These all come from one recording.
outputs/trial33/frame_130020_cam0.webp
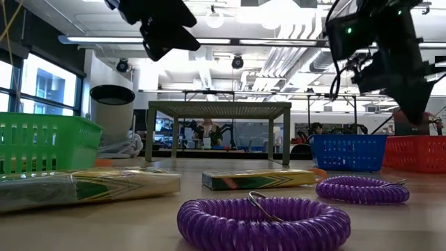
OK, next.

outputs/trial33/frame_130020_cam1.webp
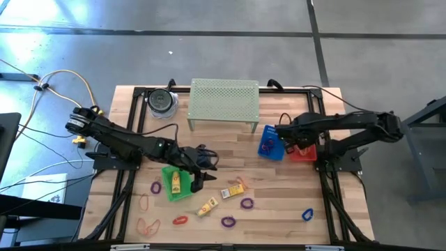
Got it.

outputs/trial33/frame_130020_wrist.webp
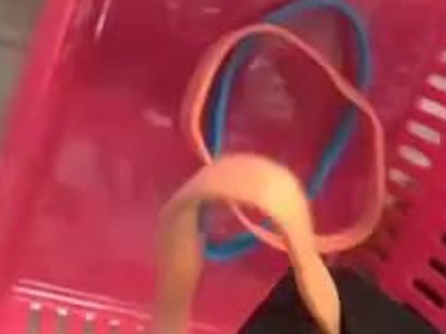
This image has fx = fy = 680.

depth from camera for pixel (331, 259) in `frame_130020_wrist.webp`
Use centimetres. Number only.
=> 19.9
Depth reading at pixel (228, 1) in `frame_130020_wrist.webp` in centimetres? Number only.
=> 17.1
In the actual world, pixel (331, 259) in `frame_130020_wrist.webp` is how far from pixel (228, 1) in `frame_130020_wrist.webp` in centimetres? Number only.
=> 8.0
